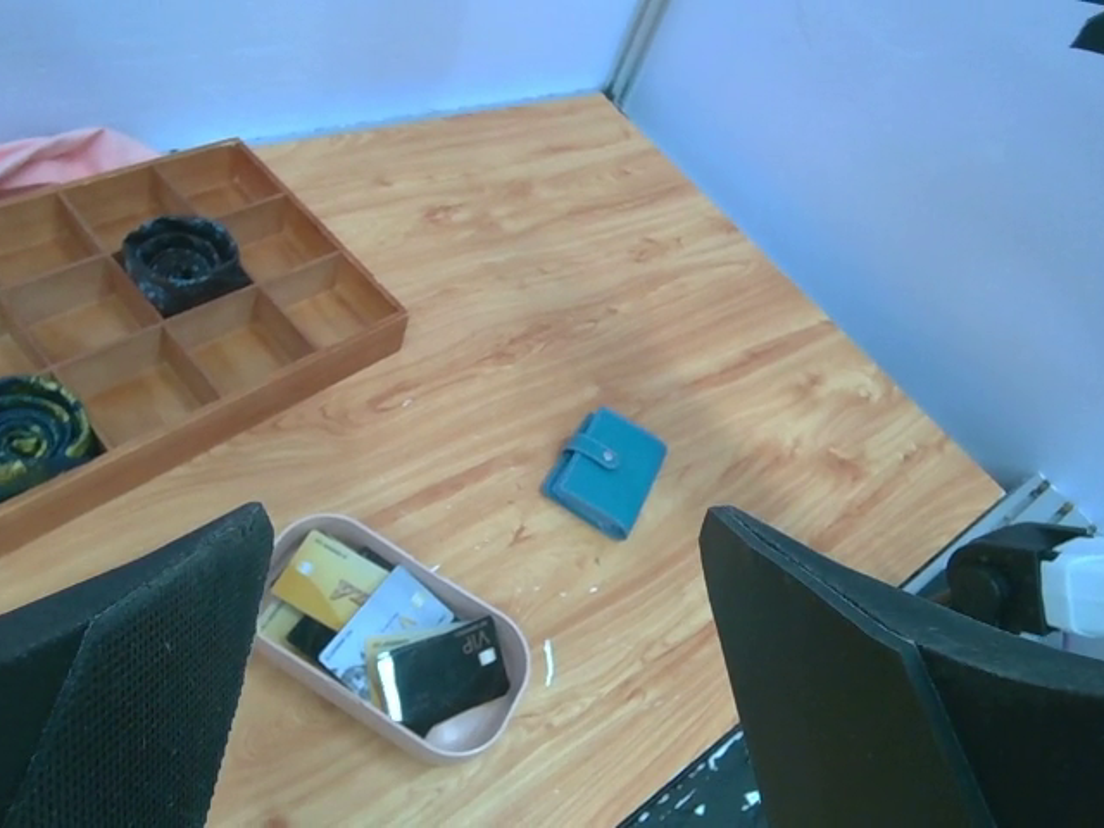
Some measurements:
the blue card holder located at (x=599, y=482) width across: 3.1 in
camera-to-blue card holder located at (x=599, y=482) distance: 24.1 in
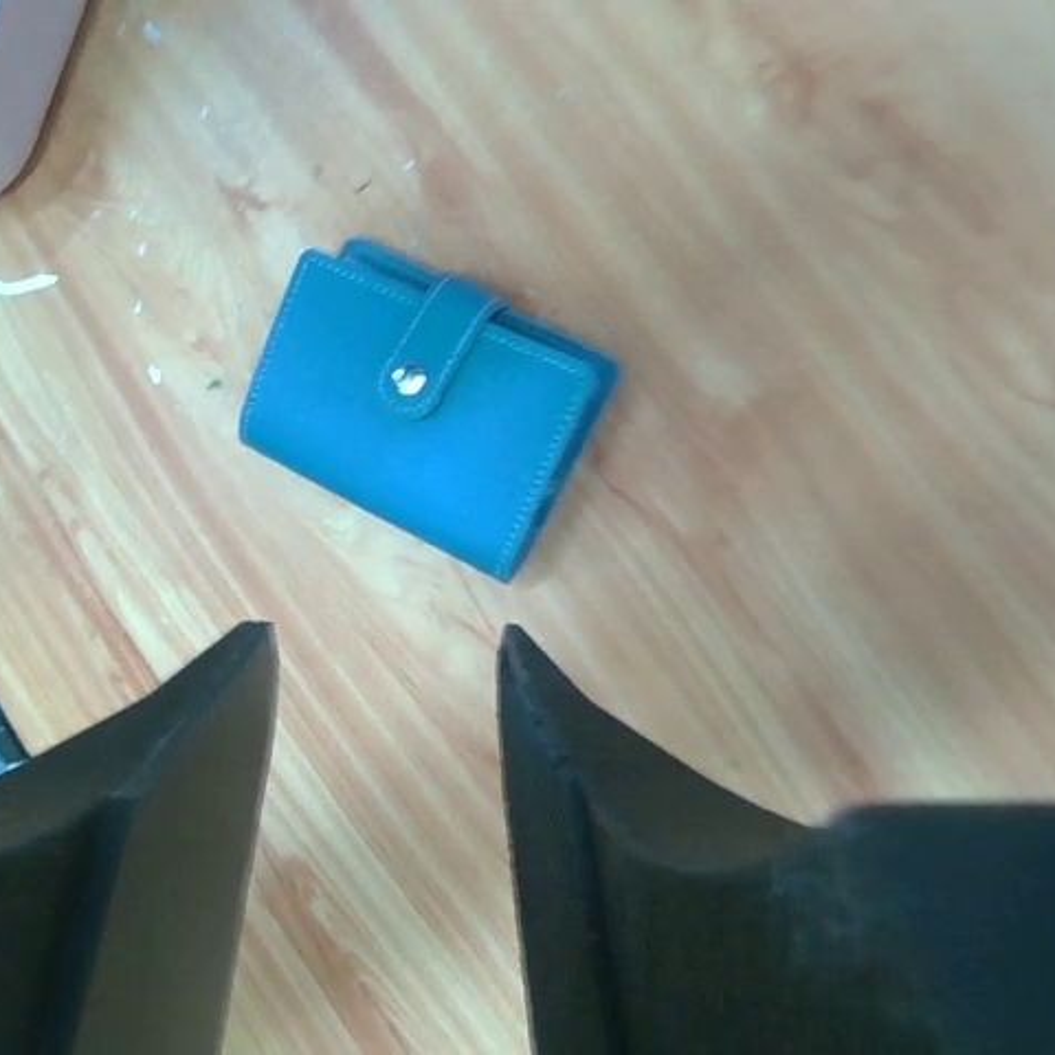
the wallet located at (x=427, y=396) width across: 4.2 in
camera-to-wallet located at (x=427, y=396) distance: 11.5 in
